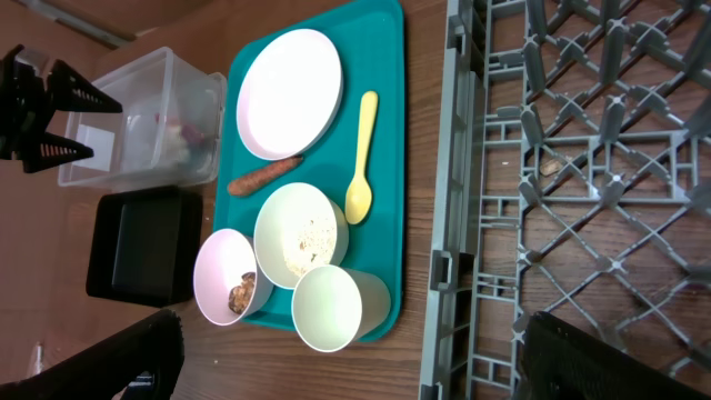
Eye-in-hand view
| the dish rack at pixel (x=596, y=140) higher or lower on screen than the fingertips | higher |
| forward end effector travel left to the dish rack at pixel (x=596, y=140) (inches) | 8.5 |
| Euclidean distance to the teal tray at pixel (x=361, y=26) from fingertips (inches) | 17.7 |
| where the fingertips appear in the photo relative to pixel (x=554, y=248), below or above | below |
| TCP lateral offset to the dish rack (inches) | right: 7.8 |
